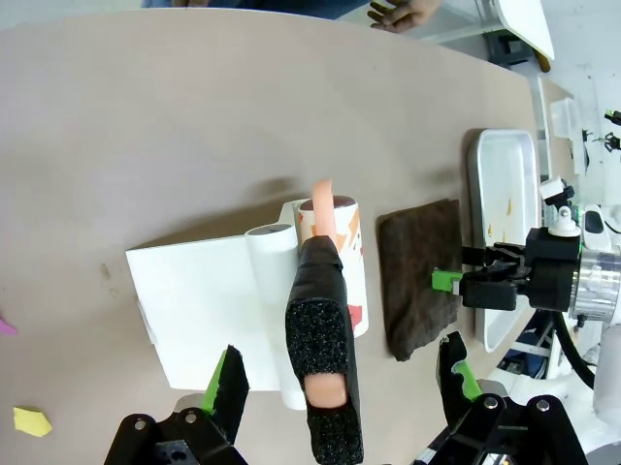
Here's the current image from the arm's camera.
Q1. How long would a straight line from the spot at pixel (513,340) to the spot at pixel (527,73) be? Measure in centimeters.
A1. approx. 307.4 centimetres

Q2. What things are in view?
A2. A table with a white flat panel, a white roll, a patterned cylinder, a brown cloth, a white tray, small colored pieces and robot gripper parts.

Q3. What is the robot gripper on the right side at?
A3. Its green-tipped end is at the edge of the brown cloth, though it's unclear if it is gripping it.

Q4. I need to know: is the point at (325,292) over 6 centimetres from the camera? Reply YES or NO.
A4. YES

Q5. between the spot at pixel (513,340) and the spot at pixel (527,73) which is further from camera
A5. the spot at pixel (527,73)

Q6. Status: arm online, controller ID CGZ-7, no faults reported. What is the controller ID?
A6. CGZ-7

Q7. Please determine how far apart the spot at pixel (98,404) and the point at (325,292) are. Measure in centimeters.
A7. approx. 19.1 centimetres

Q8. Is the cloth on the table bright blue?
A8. No, it's dark brown.

